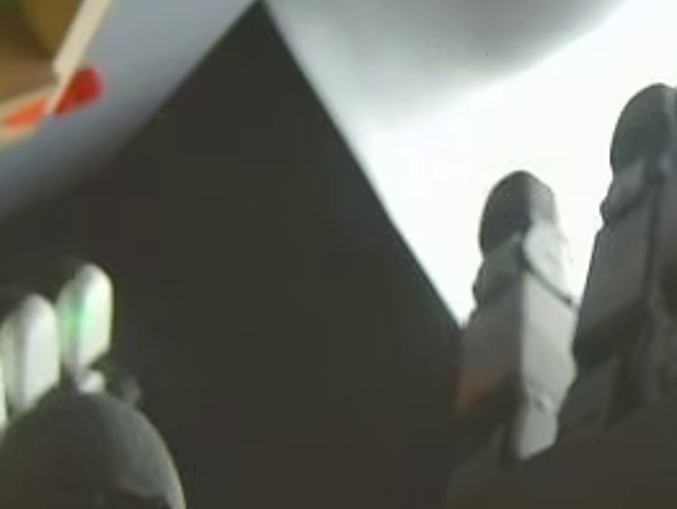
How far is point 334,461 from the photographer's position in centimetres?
82.8

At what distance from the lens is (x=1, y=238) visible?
840 mm

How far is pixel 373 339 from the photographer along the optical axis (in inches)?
29.19

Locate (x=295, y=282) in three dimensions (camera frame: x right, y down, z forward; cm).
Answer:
(-3.5, 2.5, 76.1)

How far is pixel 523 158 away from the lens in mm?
578

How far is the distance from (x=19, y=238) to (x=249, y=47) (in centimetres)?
30.1

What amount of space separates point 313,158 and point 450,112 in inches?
4.94

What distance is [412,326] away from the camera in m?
0.708

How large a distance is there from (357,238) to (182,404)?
0.282 m

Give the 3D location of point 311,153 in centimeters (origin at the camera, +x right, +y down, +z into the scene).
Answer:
(-1.9, -7.7, 67.7)

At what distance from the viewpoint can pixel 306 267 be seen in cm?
74.5

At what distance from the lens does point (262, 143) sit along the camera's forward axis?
0.705 meters

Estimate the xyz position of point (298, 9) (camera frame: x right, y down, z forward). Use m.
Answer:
(-0.026, -0.177, 0.646)

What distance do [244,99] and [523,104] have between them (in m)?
0.236

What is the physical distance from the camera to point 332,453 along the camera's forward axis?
82.6 cm

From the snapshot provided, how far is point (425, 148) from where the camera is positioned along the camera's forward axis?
644mm
